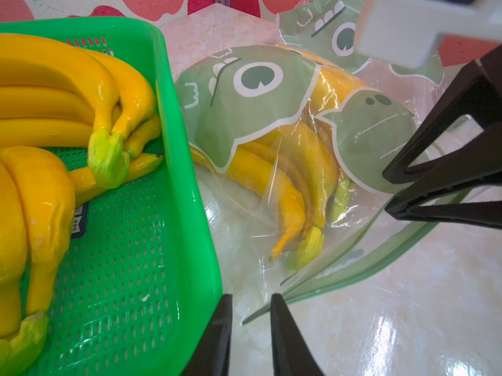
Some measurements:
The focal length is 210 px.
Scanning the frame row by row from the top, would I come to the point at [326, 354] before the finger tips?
No.

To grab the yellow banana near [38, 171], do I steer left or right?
Left.

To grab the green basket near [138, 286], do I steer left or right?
Left.

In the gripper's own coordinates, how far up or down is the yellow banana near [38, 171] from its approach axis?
Up by 0.9 inches.

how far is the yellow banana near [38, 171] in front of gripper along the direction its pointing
3.4 inches.

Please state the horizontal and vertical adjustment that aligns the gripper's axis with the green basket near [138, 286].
Left by 4.0 inches, down by 2.7 inches.

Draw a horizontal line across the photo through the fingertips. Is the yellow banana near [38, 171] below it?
No.

